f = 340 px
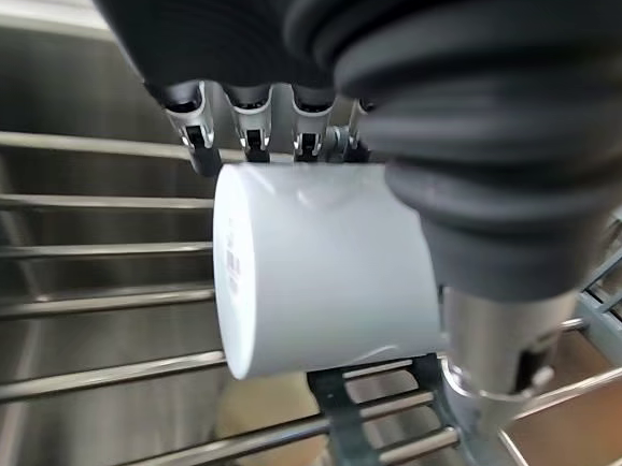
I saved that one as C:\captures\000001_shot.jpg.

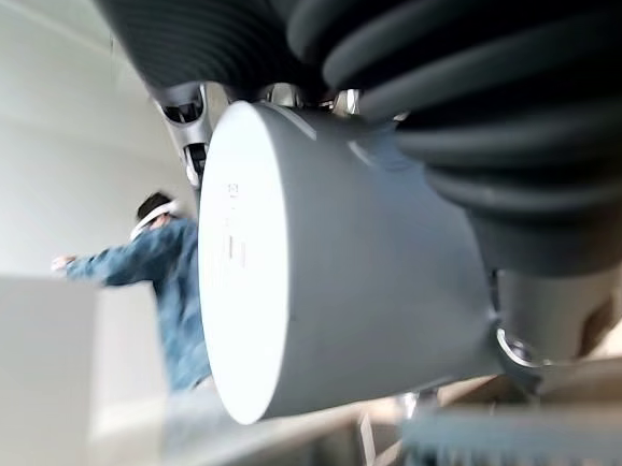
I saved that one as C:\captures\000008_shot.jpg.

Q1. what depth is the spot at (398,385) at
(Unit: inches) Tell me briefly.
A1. 3.7 inches.

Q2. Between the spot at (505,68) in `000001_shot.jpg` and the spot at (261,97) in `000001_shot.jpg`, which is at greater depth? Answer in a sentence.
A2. The spot at (261,97) in `000001_shot.jpg` is more distant.

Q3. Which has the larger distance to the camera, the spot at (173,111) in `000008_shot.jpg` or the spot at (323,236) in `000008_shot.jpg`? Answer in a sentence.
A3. I'd go with the spot at (173,111) in `000008_shot.jpg`.

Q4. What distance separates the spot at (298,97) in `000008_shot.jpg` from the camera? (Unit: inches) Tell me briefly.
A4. Roughly 4.1 inches from the viewpoint.

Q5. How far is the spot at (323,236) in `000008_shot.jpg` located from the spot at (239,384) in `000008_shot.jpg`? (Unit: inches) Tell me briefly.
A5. Close to 2.2 inches.

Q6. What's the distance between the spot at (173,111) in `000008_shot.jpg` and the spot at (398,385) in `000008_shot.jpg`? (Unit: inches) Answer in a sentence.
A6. It's about 4.7 inches.

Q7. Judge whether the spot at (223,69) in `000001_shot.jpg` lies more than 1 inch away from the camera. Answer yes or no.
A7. Yes

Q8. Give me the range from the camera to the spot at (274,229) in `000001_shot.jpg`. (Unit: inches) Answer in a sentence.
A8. It's roughly 4.9 inches from the lens.

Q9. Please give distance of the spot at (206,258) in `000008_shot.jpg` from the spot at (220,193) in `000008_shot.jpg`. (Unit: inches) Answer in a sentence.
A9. It's about 1.0 inches.

